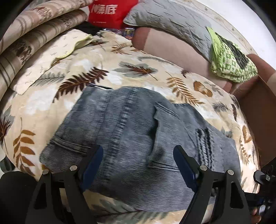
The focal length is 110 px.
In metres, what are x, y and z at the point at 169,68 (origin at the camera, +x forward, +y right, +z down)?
(0.432, 0.145, -0.230)

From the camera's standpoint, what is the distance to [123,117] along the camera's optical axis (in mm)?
162

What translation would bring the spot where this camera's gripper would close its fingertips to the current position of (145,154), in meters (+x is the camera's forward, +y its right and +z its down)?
(0.003, 0.010, 0.012)

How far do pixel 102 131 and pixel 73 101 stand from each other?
0.11 metres

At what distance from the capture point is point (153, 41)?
49.8 cm

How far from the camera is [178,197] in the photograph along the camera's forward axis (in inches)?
4.45

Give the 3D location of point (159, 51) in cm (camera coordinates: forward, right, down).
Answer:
(52.7, 12.9, -39.5)

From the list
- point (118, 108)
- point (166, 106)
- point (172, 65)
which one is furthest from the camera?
point (172, 65)

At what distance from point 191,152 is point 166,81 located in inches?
9.99

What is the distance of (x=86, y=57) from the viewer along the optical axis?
0.769 feet

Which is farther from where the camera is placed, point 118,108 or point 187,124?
point 187,124

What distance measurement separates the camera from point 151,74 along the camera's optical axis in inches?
13.39

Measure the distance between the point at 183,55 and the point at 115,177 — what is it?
66.9 cm

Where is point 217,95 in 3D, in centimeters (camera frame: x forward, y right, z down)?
(43.6, 42.2, -12.0)

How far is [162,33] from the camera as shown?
1.510 feet

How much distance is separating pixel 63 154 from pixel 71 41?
0.46m

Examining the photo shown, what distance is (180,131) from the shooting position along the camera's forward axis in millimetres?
184

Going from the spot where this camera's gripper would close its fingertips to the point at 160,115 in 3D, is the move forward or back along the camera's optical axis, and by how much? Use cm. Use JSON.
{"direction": "forward", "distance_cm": 4.8}

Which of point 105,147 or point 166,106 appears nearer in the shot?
point 105,147

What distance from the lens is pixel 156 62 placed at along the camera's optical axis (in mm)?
428

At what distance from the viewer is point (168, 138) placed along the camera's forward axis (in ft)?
0.53

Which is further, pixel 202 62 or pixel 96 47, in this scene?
pixel 202 62

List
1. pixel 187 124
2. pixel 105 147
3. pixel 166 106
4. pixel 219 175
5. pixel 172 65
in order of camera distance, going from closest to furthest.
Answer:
pixel 219 175 → pixel 105 147 → pixel 166 106 → pixel 187 124 → pixel 172 65

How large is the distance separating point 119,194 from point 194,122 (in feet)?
0.76

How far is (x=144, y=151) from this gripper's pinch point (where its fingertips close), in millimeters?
14

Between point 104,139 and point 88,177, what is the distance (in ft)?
0.24

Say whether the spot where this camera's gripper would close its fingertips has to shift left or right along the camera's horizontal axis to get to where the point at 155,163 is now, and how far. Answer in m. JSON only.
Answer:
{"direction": "right", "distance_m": 0.024}
